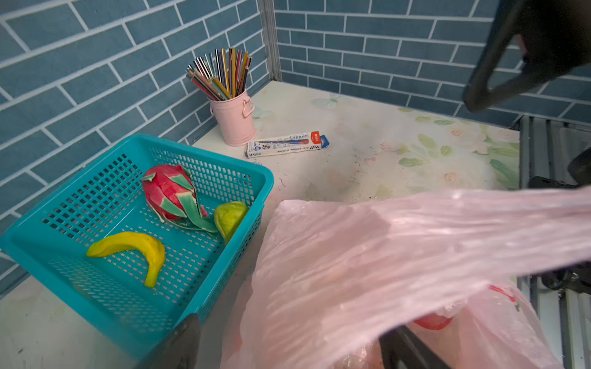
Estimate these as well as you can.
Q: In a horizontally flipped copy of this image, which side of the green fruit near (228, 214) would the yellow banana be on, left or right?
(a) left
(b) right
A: b
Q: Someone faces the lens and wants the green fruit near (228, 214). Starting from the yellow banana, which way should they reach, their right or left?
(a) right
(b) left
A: b
